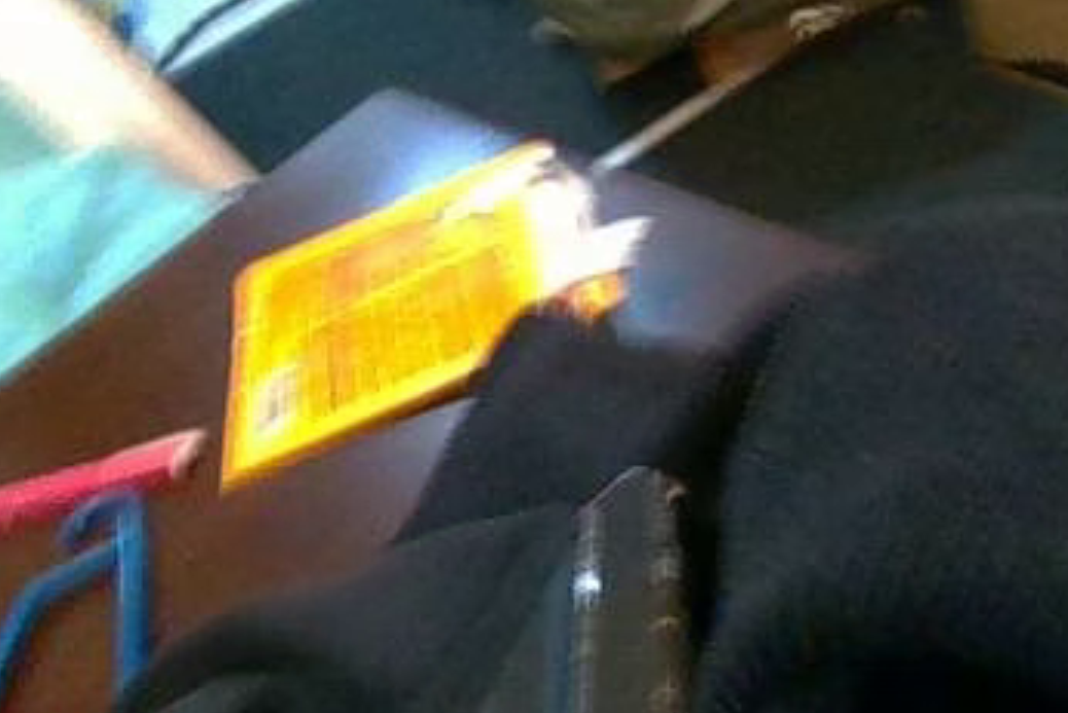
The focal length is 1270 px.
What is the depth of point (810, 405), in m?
0.091
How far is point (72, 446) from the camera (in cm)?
48.0
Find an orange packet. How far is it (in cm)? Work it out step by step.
Pixel: (396, 307)
Endpoints: (230, 383), (597, 220)
Apparent span = √((597 - 230)² + (383 - 220)²) = 402 px
Physical span ≈ 15.1 cm
Distance from the camera = focal length · physical span / apparent span = 1270 · 15.1 / 402 = 47.7 cm
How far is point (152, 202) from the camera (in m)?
0.780
